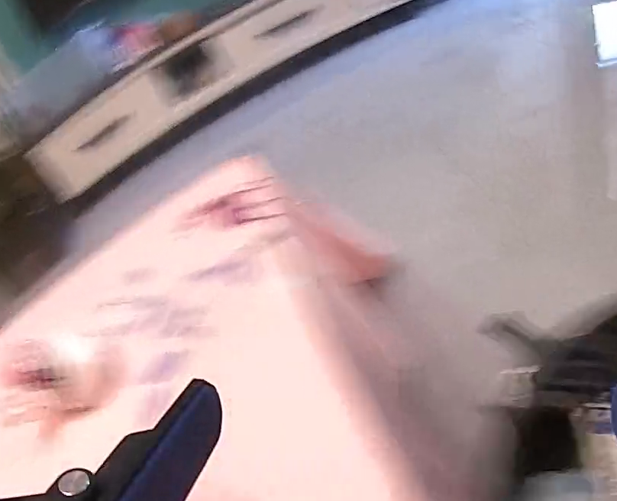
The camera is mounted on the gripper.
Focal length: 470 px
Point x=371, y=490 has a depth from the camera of 8.9 inches.
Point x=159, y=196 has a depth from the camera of 63.9 inches.
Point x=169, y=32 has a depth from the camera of 65.4 inches.
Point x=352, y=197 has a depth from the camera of 43.7 inches.
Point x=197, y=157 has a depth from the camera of 67.0 inches.
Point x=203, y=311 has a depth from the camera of 15.2 inches.
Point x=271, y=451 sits 10.6 inches from the camera.
